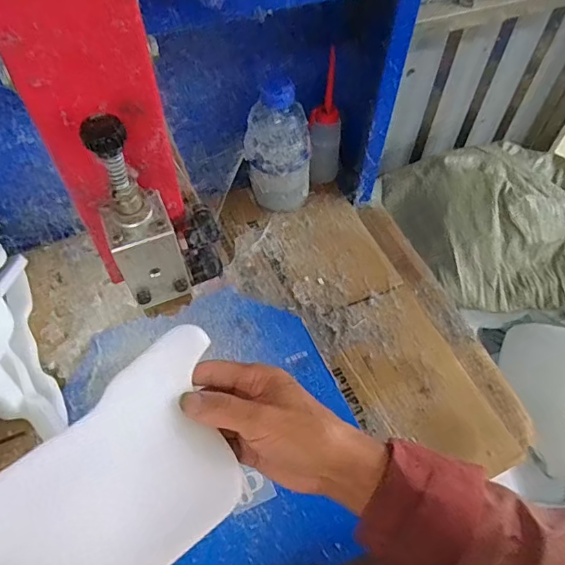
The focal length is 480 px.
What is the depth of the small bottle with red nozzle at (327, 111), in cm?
65.1
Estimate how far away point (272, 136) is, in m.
0.588
